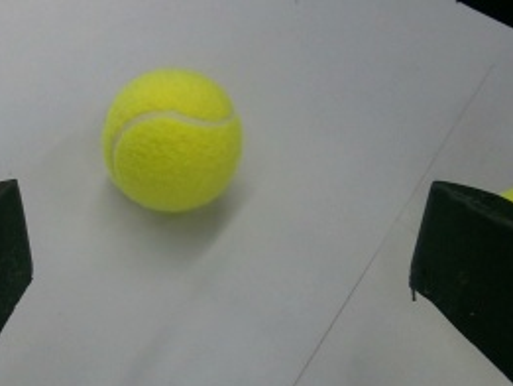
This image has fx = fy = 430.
**how wide the tennis ball seen at (171, 123) is? Reply in plain English.**
It measures about 6.1 cm.

